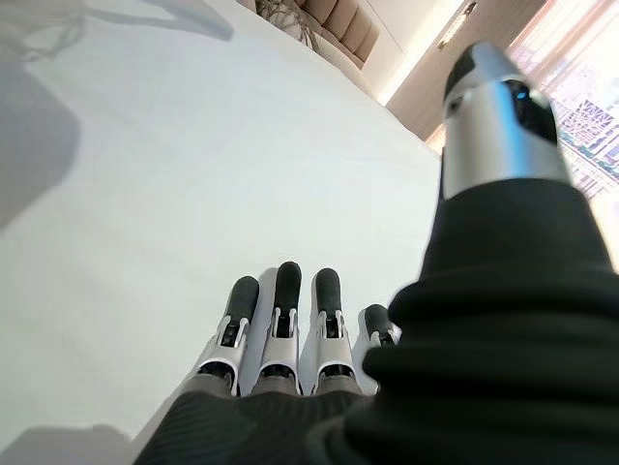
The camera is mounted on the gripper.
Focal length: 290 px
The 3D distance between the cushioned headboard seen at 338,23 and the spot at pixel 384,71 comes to ninety-six centimetres.
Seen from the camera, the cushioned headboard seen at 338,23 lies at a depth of one hundred fifty-one centimetres.
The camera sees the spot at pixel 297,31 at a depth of one hundred two centimetres.
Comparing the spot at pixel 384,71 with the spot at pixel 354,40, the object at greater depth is the spot at pixel 384,71.
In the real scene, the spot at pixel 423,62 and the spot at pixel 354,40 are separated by one hundred six centimetres, point to point.
